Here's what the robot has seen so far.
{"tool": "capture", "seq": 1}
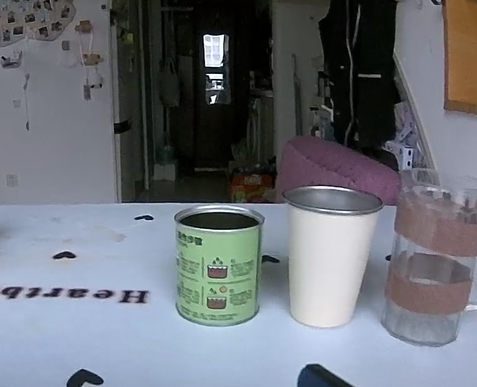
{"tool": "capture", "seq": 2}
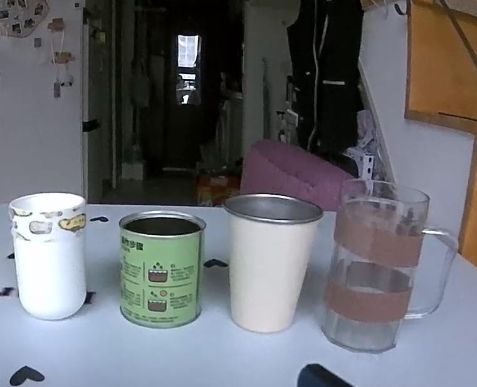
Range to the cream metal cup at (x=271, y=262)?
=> 342 millimetres
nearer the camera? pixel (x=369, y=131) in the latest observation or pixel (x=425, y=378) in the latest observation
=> Pixel (x=425, y=378) in the latest observation
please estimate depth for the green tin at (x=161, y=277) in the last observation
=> 346 millimetres
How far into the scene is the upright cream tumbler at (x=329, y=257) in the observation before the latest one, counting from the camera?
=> 332 millimetres
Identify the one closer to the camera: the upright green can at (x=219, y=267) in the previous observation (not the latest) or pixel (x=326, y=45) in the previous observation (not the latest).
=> The upright green can at (x=219, y=267) in the previous observation (not the latest)
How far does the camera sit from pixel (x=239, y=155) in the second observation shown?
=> 3322 millimetres
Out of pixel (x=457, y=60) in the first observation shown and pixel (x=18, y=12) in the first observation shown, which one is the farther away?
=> Pixel (x=18, y=12) in the first observation shown
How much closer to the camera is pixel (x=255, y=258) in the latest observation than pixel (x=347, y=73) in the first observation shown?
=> 842 millimetres
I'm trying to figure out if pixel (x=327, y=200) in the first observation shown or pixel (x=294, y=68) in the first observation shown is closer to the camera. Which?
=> Pixel (x=327, y=200) in the first observation shown
